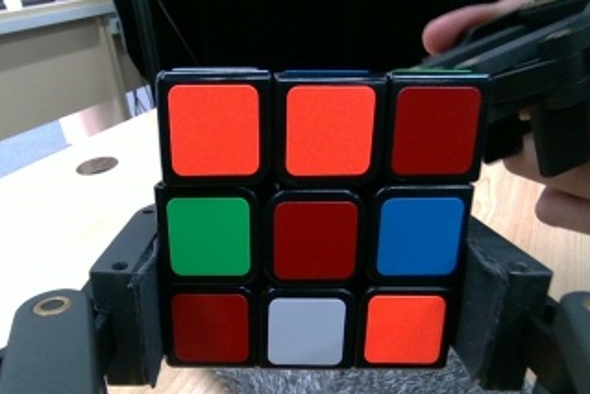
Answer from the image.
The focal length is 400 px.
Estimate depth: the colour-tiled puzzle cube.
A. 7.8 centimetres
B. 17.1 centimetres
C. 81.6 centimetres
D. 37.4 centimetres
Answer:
A
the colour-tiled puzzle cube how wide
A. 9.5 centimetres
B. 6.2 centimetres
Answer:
B
